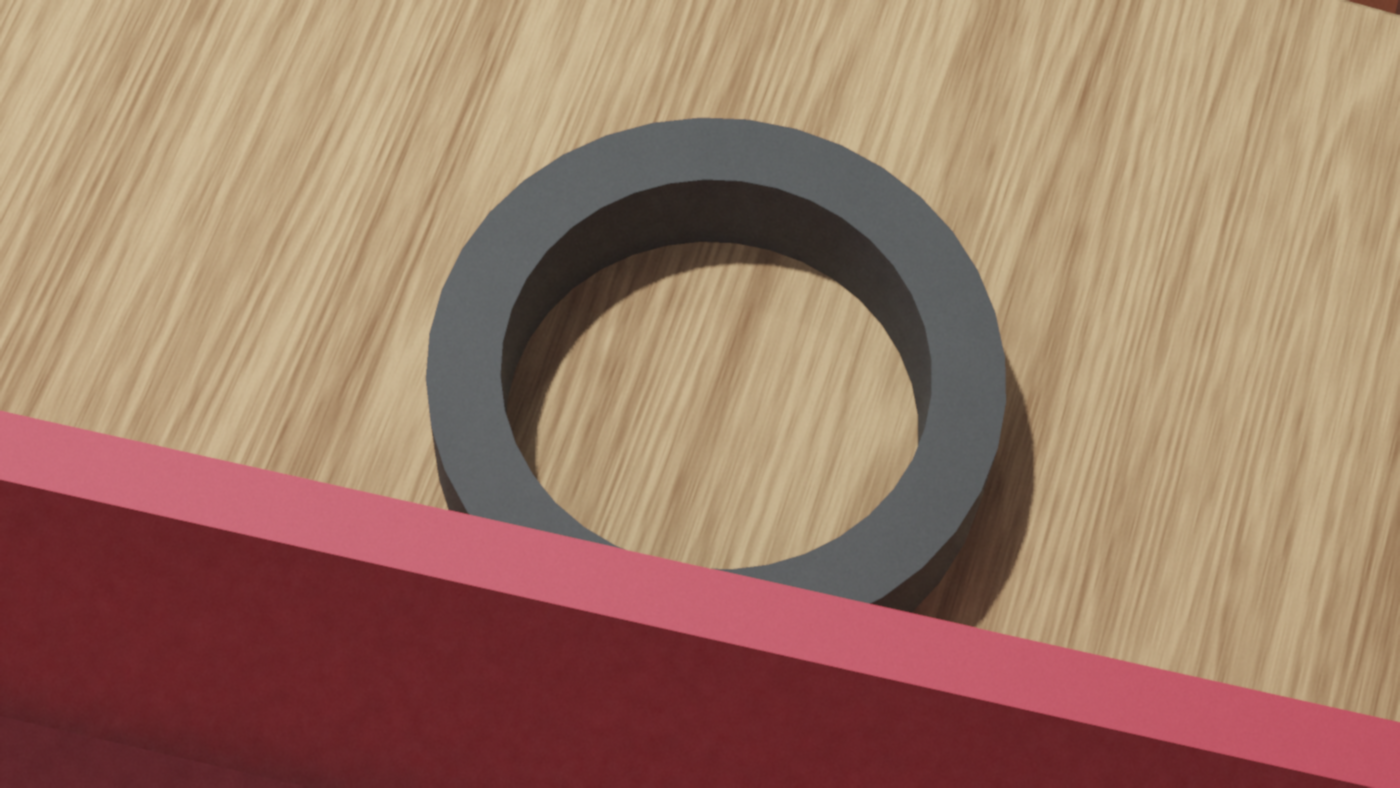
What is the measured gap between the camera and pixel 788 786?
401 millimetres

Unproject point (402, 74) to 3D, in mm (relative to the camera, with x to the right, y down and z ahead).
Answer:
(-58, -62, 527)

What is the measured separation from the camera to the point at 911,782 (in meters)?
0.386

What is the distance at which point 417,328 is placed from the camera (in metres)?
0.504

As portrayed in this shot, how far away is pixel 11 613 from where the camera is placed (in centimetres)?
41.1

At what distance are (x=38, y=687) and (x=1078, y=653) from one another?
0.183 m

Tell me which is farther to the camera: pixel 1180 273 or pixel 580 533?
pixel 1180 273

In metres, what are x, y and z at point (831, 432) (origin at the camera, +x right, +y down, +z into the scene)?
(0.024, 0.007, 0.498)

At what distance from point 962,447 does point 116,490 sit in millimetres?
167

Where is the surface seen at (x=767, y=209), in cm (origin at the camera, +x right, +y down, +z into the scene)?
(1.2, -3.4, 49.9)

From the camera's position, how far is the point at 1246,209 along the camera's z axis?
1.706ft

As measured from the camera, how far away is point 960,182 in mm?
521

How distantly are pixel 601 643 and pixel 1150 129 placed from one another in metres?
0.210

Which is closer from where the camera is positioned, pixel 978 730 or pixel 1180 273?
pixel 978 730

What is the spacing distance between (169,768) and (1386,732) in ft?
0.701

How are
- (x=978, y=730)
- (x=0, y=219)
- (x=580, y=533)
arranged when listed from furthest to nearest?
1. (x=0, y=219)
2. (x=580, y=533)
3. (x=978, y=730)

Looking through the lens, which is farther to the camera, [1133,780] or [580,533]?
[580,533]

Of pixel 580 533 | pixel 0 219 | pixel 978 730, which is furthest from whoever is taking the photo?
pixel 0 219

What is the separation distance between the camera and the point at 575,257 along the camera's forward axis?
0.498 m

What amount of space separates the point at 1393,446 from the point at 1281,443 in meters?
0.021

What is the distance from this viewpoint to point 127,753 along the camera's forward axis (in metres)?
0.464

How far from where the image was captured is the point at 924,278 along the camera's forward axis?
0.485 metres
